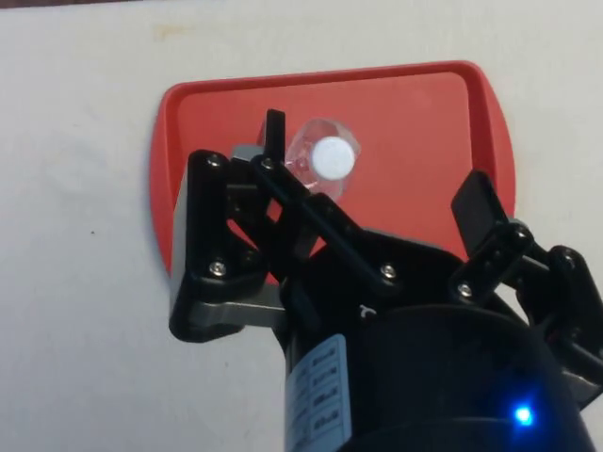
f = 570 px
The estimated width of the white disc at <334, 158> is 3.2 centimeters.
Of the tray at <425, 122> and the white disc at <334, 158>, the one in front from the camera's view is the white disc.
